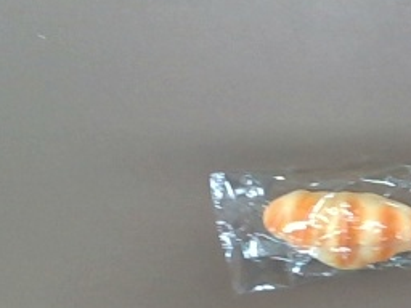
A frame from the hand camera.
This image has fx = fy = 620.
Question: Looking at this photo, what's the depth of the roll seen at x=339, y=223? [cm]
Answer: That's 47.5 centimeters.

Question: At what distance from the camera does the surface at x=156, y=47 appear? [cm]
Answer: That's 52.1 centimeters.

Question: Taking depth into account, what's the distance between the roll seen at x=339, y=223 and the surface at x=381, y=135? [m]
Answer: Looks like 0.080 meters.

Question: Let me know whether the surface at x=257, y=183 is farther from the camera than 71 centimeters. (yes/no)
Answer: no

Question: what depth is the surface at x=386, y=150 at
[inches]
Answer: Around 19.3 inches.

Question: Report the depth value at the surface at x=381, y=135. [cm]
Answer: 48.9 centimeters.

